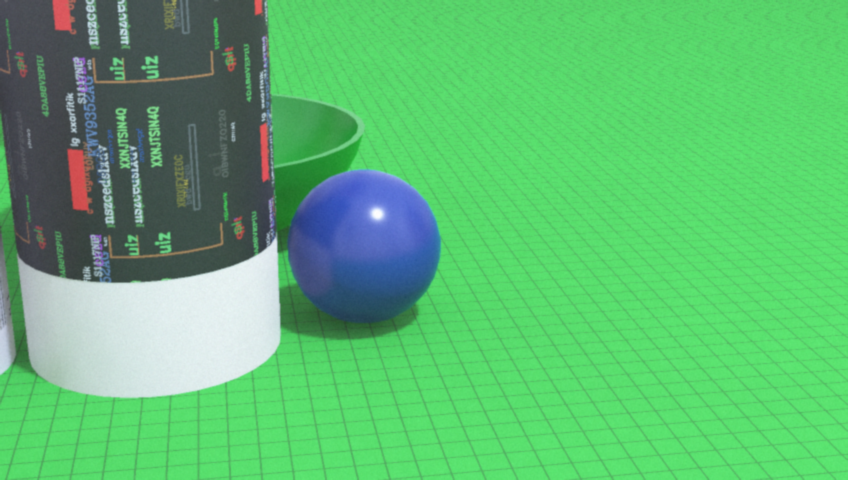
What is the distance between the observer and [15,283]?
478 millimetres

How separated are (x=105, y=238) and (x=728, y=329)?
226mm

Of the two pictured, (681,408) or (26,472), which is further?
(681,408)

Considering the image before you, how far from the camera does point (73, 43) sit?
0.345 metres

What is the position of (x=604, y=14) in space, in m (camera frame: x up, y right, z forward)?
(0.222, 0.178, 1.160)

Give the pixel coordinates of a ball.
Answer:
(364, 246)

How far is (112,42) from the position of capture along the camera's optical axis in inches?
13.58

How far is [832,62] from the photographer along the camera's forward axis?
93.0 centimetres

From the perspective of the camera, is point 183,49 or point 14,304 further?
point 14,304

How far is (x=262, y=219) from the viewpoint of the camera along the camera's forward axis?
1.294 ft

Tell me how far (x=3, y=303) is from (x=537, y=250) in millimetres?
226

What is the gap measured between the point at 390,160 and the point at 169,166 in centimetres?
30.0

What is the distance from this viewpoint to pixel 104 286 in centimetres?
37.1

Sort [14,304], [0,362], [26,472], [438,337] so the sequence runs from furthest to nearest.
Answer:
1. [14,304]
2. [438,337]
3. [0,362]
4. [26,472]

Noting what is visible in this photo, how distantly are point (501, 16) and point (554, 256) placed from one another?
673mm

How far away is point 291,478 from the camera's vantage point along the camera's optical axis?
0.336 m

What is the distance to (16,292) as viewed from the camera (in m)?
0.468

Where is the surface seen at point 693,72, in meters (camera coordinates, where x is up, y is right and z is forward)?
(0.126, 0.203, 0.890)
